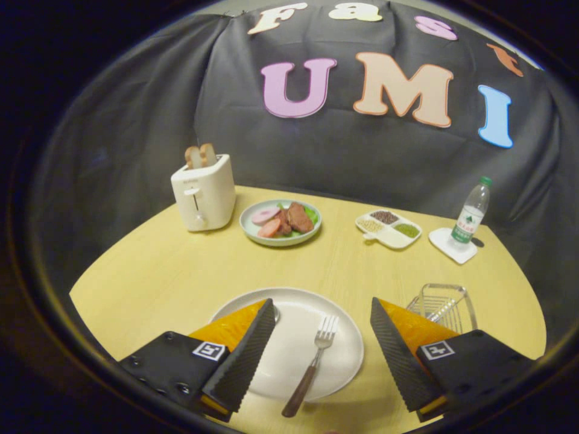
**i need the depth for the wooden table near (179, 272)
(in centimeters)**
Roughly 36.6 centimeters from the viewpoint.

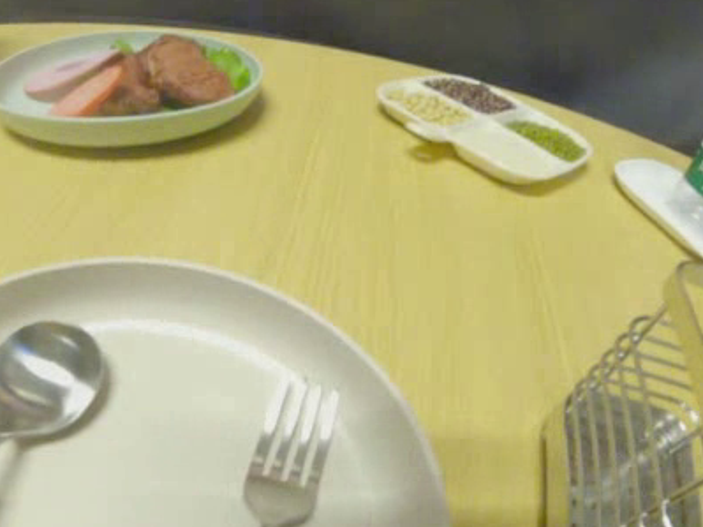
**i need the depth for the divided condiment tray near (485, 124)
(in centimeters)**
Roughly 48.0 centimeters from the viewpoint.

